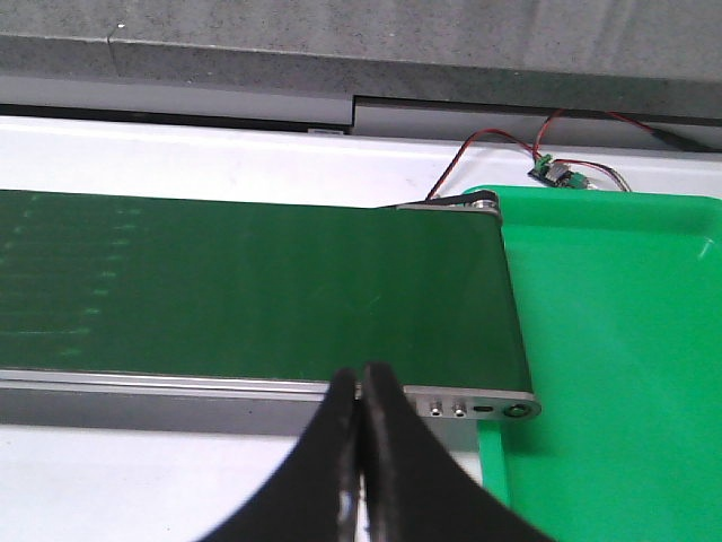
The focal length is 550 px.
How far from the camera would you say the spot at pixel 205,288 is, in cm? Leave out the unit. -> 35.7
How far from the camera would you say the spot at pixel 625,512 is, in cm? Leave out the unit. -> 33.5
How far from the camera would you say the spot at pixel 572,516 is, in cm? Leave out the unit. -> 33.3
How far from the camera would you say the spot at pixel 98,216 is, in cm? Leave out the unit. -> 39.3
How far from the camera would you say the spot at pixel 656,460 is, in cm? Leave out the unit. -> 35.8
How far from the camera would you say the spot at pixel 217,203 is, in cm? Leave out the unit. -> 40.7
